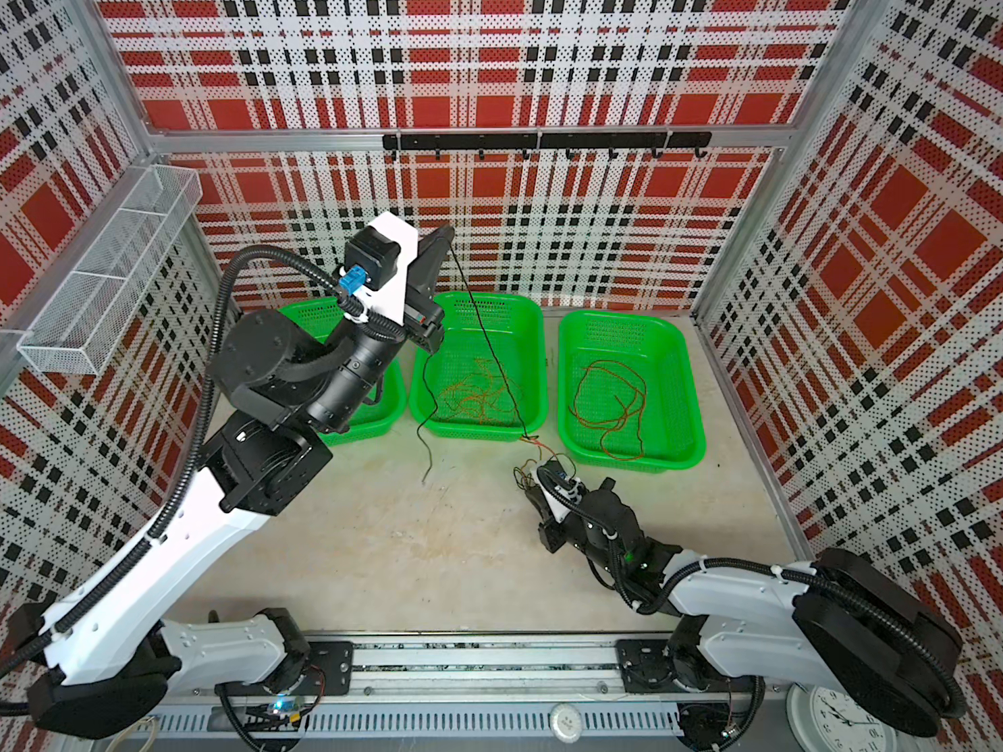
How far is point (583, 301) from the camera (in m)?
1.268
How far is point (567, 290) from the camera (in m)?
1.264
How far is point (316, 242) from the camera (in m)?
1.117
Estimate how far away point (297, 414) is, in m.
0.383
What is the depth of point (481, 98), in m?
0.871
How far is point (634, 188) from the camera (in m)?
1.020
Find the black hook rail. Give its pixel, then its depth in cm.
(439, 144), 89.7 cm
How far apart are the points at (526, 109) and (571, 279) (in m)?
0.452
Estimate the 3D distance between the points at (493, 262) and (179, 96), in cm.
70.3
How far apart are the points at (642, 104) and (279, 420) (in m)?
0.862
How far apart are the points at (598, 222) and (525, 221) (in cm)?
16.2
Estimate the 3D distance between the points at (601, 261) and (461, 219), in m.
0.359
